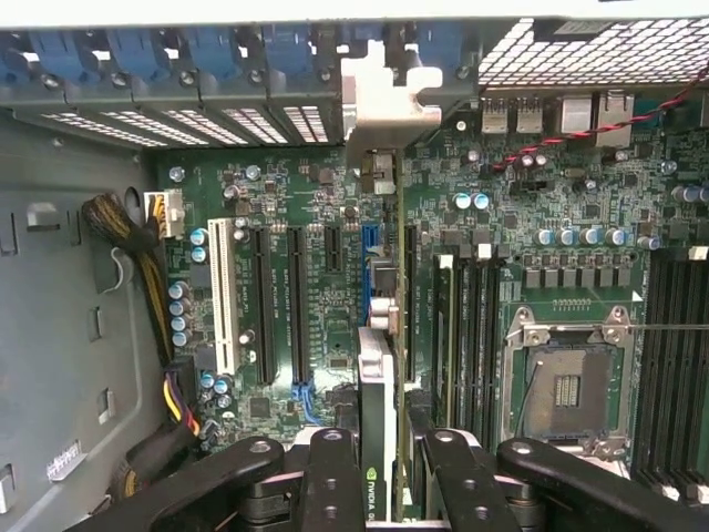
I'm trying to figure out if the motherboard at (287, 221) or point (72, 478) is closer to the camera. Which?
Point (72, 478)

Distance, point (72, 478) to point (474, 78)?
20.9 centimeters

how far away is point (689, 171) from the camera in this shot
24.1 centimeters

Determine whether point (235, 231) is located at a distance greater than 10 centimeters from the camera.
Yes

